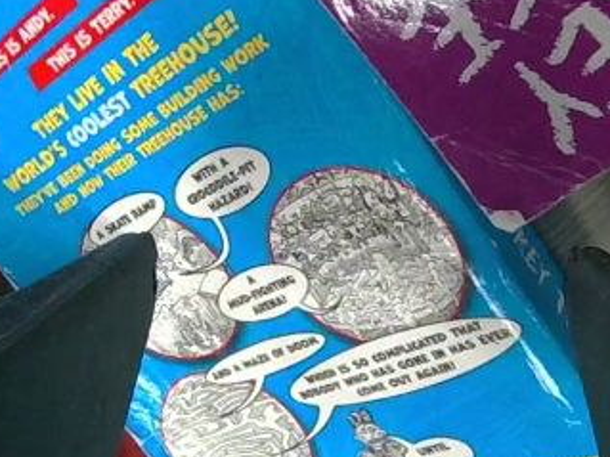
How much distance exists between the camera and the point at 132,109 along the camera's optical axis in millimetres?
170

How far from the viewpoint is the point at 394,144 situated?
14.6cm

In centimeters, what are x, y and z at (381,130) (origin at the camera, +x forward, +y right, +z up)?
(14.6, 1.5, 1.9)

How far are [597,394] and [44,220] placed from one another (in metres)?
0.142

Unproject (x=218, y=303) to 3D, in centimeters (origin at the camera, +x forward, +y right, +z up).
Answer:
(19.1, -2.1, -1.8)

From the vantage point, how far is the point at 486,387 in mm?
169

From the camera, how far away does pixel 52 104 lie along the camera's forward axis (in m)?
0.180

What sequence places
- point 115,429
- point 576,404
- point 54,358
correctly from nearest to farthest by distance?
point 54,358 → point 115,429 → point 576,404

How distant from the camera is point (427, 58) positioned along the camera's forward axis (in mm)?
121

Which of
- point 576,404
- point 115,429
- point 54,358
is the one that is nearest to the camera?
point 54,358

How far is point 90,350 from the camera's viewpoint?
121 millimetres

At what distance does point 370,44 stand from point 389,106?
2.2cm

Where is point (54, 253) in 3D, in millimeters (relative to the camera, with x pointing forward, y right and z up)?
(205, -66, -6)

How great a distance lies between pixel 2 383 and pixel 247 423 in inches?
4.88

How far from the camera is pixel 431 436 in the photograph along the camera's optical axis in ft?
0.605

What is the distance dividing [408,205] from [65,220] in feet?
0.309

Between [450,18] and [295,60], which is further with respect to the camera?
[295,60]

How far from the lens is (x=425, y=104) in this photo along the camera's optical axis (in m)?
0.124

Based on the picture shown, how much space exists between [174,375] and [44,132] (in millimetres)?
74

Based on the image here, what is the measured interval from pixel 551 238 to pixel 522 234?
0.041ft

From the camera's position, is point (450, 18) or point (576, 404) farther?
point (576, 404)

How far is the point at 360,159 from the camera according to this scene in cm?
15.1

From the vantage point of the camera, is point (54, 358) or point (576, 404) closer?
point (54, 358)
